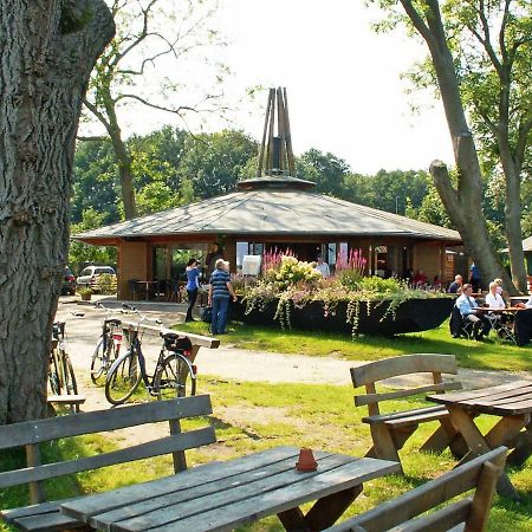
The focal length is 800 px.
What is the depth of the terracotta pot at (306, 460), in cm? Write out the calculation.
Endpoints: (306, 447), (306, 472)
Real size ≈ 12.3 cm
Size in the image = 472 - 447 = 25 px
Distance from the camera = focal length * real size / size in the image = 800 * 12.3 / 25 = 393.6 cm
